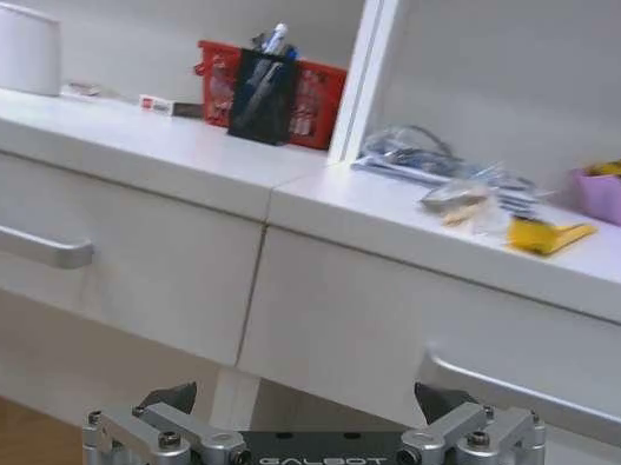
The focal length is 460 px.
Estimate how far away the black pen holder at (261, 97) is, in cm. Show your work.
Actual span ~ 8.2 cm
Opposite edges: (235, 92), (293, 103)
Span in the image = sqrt((293 - 235)**2 + (103 - 92)**2) = 59 px
Distance = focal length * actual span / span in the image = 460 * 8.2 / 59 = 63.9 cm
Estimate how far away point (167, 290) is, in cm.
36.5
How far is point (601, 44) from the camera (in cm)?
67.0
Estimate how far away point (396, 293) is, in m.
0.322
